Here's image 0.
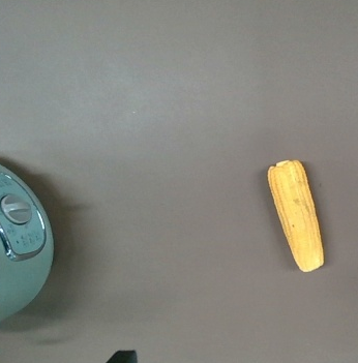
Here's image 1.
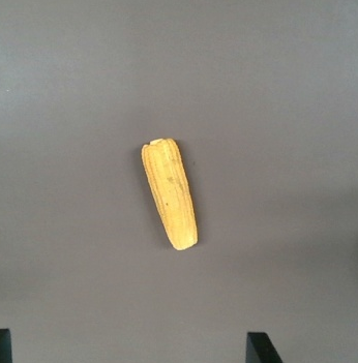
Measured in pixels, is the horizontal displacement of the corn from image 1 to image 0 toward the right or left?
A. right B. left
A
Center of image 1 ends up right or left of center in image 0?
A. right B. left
A
